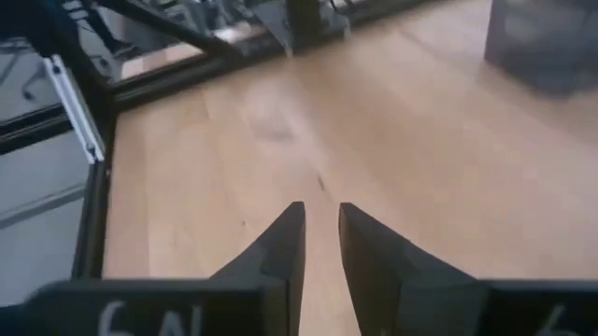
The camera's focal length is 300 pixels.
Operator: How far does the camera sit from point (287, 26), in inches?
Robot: Maybe 20.5 inches.
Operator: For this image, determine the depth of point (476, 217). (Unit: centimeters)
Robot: Estimated at 26.3 centimeters.
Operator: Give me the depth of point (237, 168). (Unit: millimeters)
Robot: Looks like 356 millimeters.
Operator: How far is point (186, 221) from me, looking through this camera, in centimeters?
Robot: The camera is 31.7 centimeters from point (186, 221).
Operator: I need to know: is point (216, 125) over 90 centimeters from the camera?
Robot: No.
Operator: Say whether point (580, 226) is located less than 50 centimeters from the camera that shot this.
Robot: Yes.
